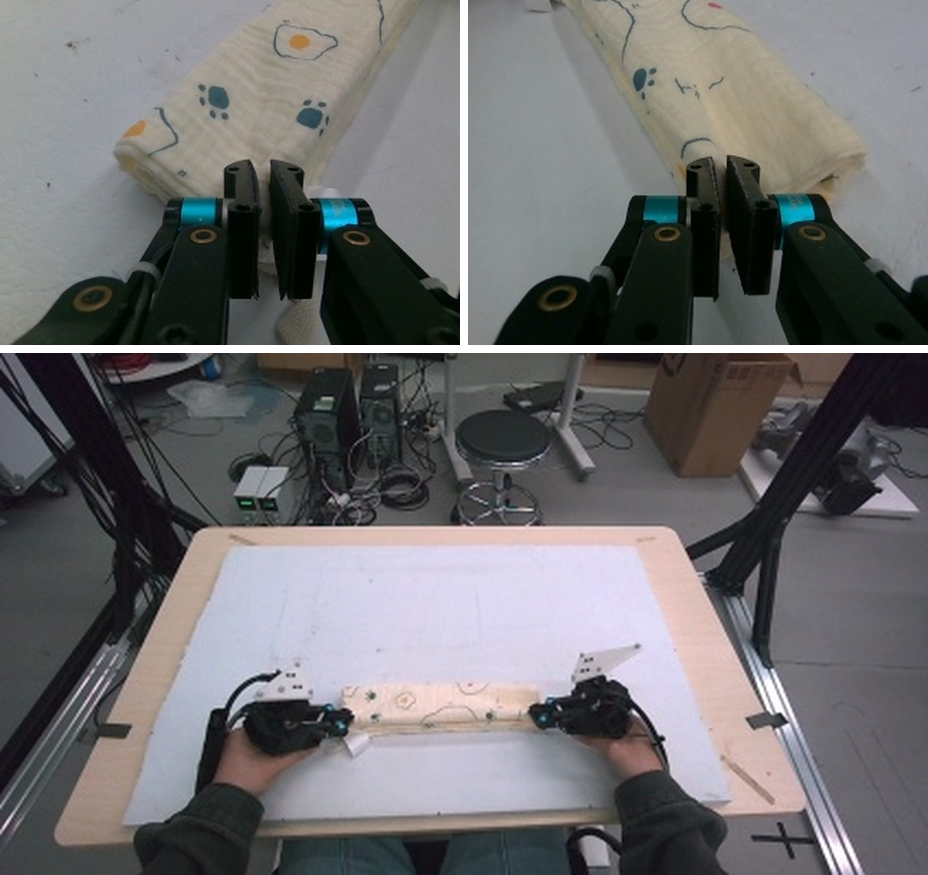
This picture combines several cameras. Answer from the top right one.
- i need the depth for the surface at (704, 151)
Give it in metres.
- That's 0.113 metres.
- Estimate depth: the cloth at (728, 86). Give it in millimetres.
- 146 millimetres, roughly.
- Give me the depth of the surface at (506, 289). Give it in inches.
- That's 5.0 inches.
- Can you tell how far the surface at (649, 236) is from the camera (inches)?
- Approximately 2.6 inches.
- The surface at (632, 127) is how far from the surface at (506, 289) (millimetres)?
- It comes to 93 millimetres.
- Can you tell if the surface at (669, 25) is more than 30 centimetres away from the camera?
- Nope.
